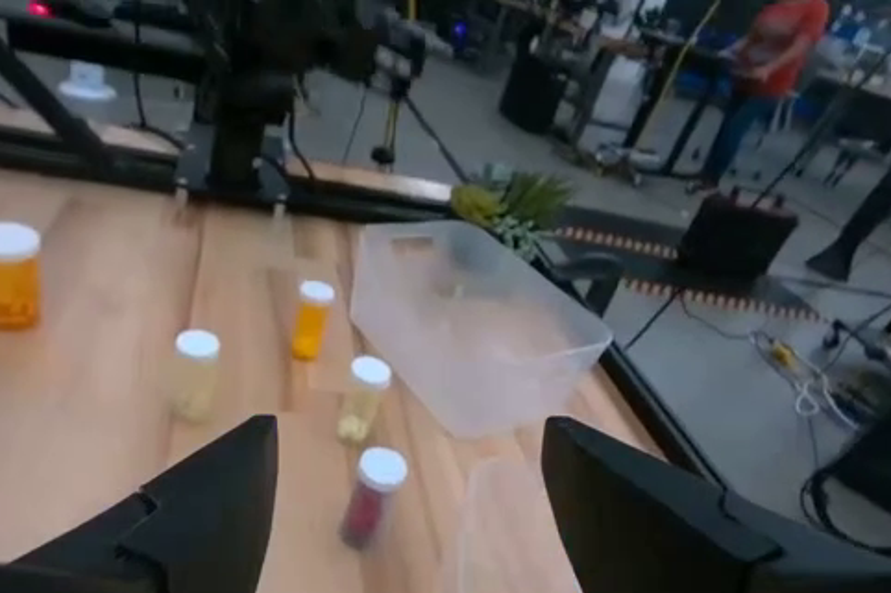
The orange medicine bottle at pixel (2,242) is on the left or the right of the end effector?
left

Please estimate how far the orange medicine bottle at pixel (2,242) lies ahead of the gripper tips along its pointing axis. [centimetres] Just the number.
29.4

